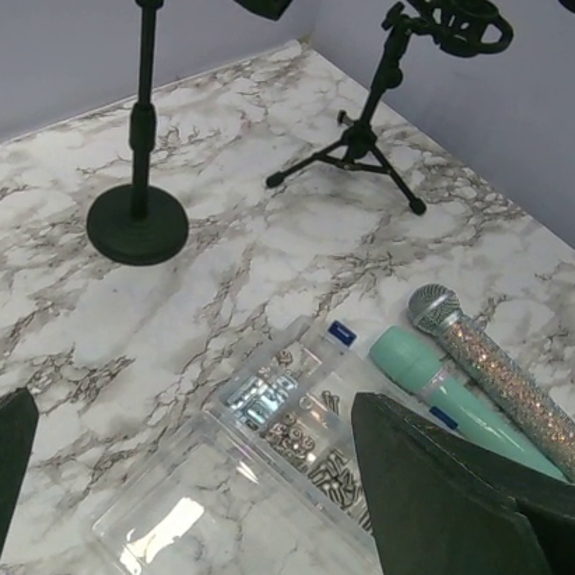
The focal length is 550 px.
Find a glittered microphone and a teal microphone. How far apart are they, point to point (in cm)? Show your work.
Glittered microphone: pixel (435, 312), depth ≈ 54.8 cm
Teal microphone: pixel (402, 354), depth ≈ 51.6 cm
Offset in the image plane ≈ 6.1 cm
Depth offset = 54.8 − 51.6 = 3.2 cm
Distance = √(offset in the image plane² + depth offset²) = √(6.1² + 3.2²) = 6.9 cm
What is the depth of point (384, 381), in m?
0.535
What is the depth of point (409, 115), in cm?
82.0
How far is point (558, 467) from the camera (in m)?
0.511
